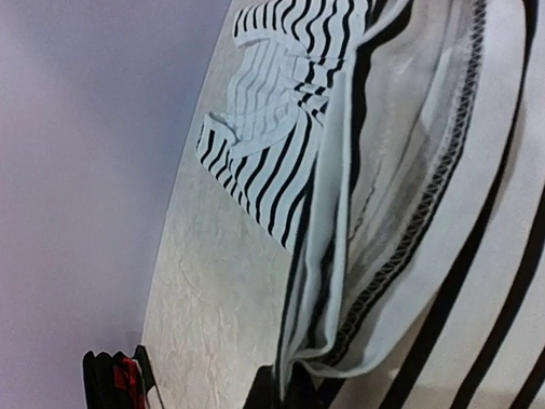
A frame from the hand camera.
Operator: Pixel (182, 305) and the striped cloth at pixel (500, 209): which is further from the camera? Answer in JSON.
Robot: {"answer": "pixel (182, 305)"}
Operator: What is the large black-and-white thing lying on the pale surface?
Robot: A piece of clothing
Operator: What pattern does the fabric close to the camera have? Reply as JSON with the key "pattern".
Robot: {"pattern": "stripes"}
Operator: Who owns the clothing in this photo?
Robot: The photo doesn't show who owns it, so I can't tell.
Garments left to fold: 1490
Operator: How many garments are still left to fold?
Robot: There are 1490 garments left to fold.
